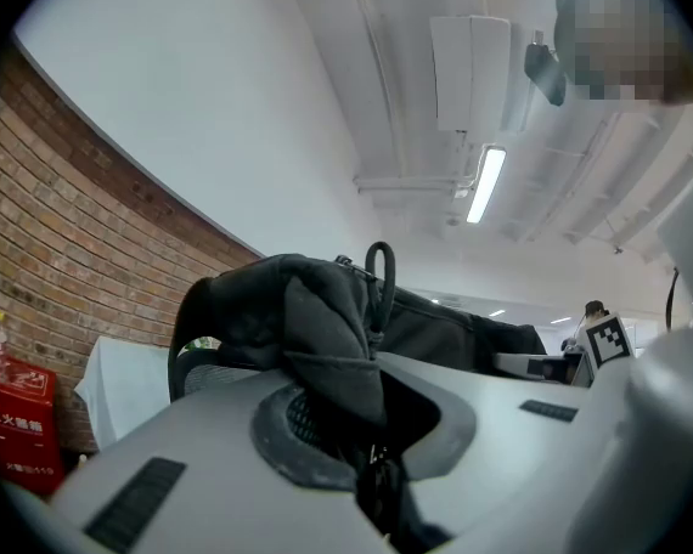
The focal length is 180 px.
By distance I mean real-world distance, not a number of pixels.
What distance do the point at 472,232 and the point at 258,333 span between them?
148.48 inches

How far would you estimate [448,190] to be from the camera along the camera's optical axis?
1647 mm

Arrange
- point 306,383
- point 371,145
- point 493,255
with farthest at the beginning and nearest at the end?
point 493,255 → point 371,145 → point 306,383

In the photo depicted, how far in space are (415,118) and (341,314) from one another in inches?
89.18

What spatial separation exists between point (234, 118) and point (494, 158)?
6.493 feet

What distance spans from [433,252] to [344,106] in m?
2.704

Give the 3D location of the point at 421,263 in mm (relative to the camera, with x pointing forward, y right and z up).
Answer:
(3179, 1359, 245)

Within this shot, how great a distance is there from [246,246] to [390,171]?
6.397ft

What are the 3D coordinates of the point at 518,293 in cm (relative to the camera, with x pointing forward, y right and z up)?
(251.0, 301.3, -34.0)

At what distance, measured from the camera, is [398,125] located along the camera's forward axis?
4.976ft

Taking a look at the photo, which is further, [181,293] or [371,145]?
[371,145]

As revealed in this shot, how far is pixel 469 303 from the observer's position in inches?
112.80

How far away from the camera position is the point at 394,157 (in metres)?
1.826

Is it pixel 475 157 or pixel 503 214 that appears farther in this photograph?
pixel 503 214

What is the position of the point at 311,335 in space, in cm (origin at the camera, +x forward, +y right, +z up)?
(7.9, -1.5, -2.6)

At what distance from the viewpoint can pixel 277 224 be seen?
1086 millimetres

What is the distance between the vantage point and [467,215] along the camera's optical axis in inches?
81.69

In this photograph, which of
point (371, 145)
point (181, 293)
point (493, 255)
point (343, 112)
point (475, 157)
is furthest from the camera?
point (493, 255)

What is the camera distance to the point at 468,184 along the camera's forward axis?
1.485 meters

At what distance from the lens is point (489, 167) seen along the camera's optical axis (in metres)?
1.271

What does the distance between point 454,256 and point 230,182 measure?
3.398 meters

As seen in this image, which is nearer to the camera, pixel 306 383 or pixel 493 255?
pixel 306 383

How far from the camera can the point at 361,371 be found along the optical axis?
0.074m
